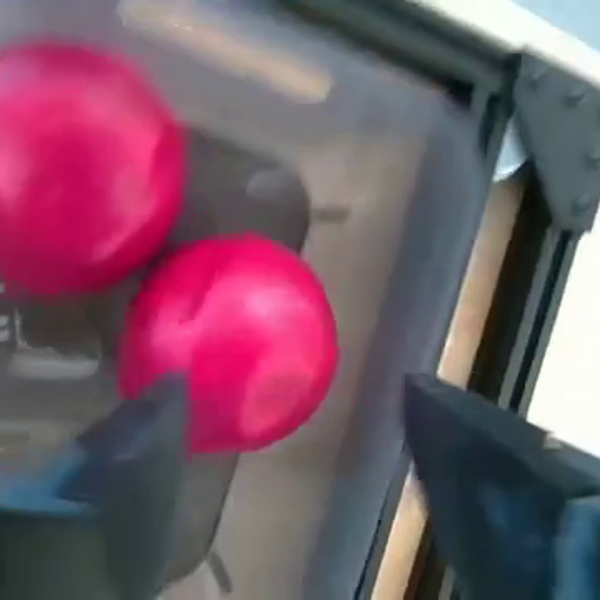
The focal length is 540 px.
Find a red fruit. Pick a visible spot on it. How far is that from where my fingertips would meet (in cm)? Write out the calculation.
Where the fingertips would meet: pixel (307, 394), depth ≈ 10.9 cm
Red fruit: pixel (62, 142), depth ≈ 12.5 cm
Forward = object depth - fingertip depth = 12.5 - 10.9 = 1.6 cm
Right of the fingertips ≈ -5.5 cm
Down from the fingertips ≈ -5.6 cm
Total distance = sqrt(forward^2 + right^2 + down^2) = sqrt(1.6^2 + (-5.5)^2 + (-5.6)^2) = 8.0 cm
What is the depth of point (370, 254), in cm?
22.2
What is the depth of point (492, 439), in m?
0.075
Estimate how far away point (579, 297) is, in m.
0.266
